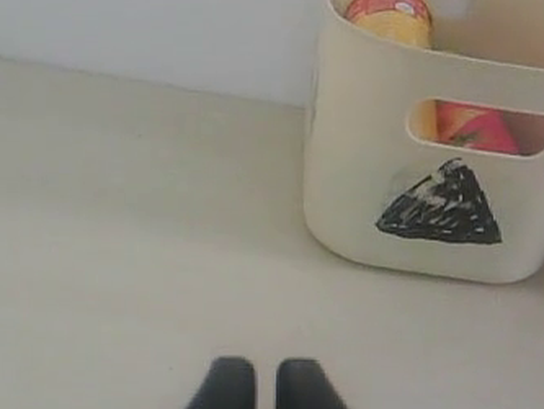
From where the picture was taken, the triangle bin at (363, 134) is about 17 in away.
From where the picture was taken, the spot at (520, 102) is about 16 in away.
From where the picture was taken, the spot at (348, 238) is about 19 in away.
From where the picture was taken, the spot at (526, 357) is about 17 in away.
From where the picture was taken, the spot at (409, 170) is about 17 in away.
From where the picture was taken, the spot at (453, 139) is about 20 in away.
